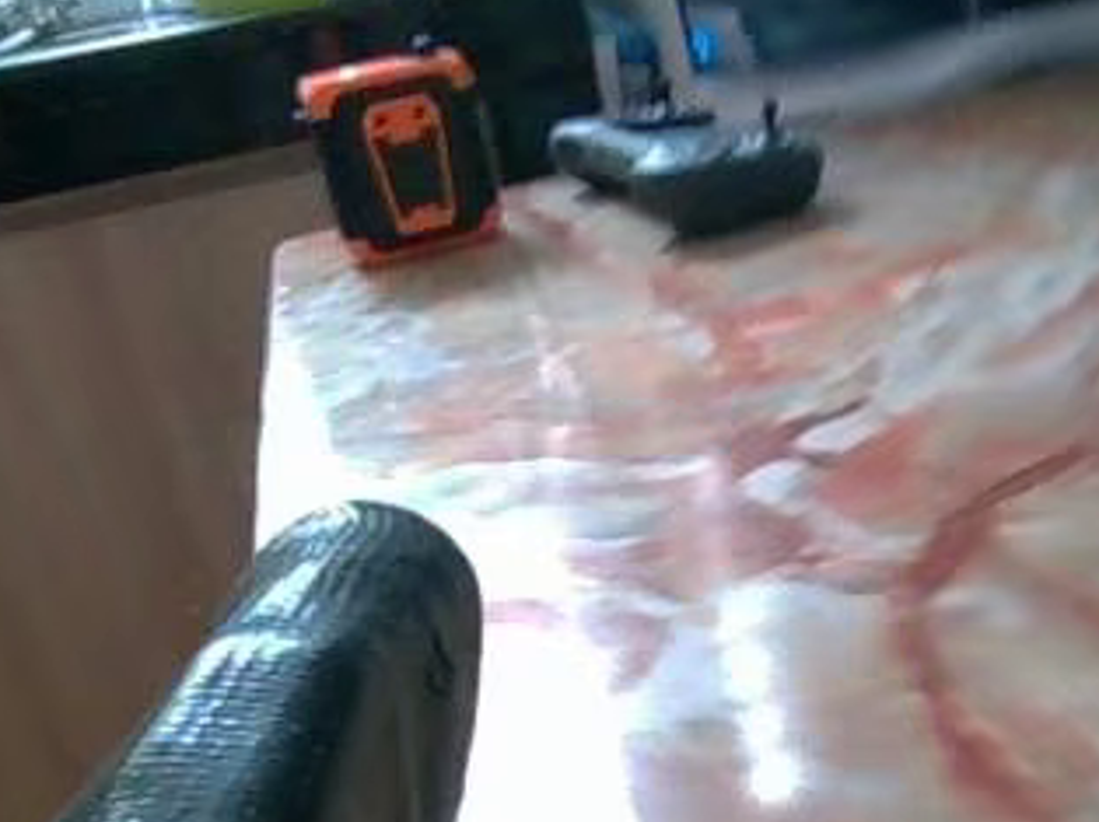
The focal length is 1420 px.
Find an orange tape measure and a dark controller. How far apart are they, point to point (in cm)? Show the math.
Orange tape measure: pixel (386, 148), depth: about 63.5 cm
Dark controller: pixel (701, 169), depth: about 61.0 cm
Difference across the image: about 14.3 cm
Depth difference = 63.5 - 61.0 = 2.5 cm
Distance = sqrt(difference across the image^2 + depth difference^2) = sqrt(14.3^2 + 2.5^2) = 14.5 cm
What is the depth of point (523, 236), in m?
0.653
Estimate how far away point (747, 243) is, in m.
0.594
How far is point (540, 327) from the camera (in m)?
0.522
